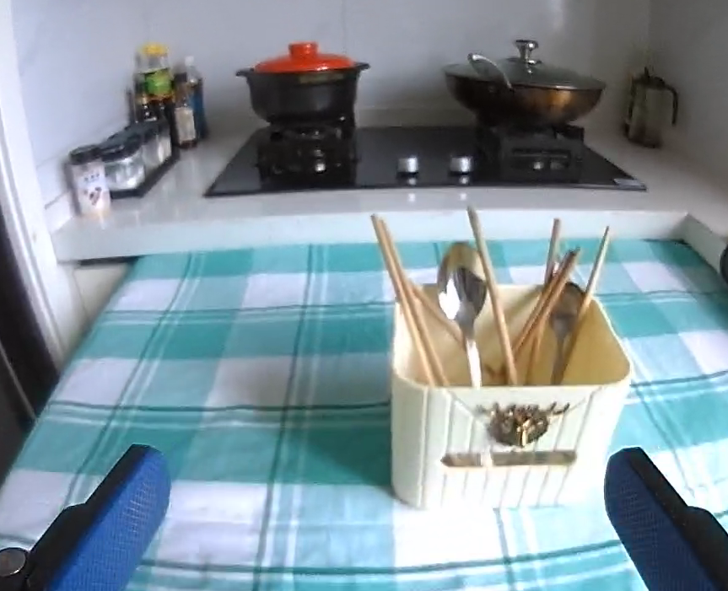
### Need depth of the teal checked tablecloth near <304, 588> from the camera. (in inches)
It's 12 in away.

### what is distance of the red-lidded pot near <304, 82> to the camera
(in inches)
About 34 in from the camera.

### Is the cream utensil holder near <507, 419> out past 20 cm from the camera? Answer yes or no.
yes

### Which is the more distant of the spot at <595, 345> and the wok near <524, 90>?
The wok near <524, 90>, by depth.

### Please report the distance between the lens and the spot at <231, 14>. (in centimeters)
108 cm or so.

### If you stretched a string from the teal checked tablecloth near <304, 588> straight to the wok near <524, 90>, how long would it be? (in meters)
It comes to 0.80 m.

